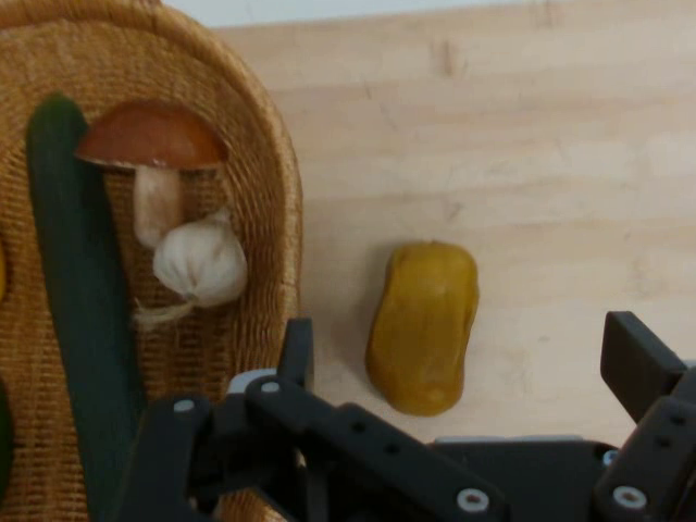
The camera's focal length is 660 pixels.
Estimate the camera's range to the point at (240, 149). 15.3 inches
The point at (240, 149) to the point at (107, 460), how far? 7.2 inches
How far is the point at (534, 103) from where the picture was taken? 15.6 inches
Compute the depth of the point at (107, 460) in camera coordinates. 13.0 inches
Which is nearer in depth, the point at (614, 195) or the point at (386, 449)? the point at (386, 449)
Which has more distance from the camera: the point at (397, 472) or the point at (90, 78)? the point at (90, 78)
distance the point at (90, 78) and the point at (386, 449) 14.0 inches
